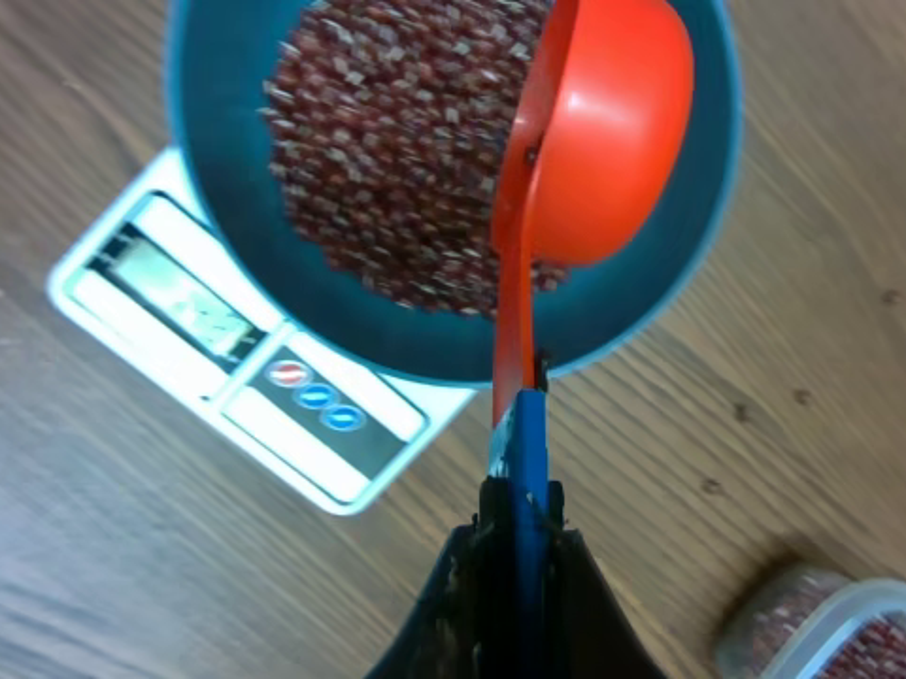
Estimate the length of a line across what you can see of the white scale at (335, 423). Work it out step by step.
Physical span ≈ 15.3 cm
Edges: (102, 216), (405, 465)
Span in pixels = √((405 - 102)² + (465 - 216)²) = 392 px
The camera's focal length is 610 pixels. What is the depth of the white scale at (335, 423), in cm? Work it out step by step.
Distance = focal length × physical span / span in pixels = 610 × 15.3 / 392 = 23.8 cm
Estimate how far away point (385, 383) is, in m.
0.260
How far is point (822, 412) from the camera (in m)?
0.339
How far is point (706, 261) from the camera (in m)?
0.312
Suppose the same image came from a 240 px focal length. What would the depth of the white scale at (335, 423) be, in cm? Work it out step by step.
Distance = focal length × physical span / span in pixels = 240 × 15.3 / 392 = 9.4 cm
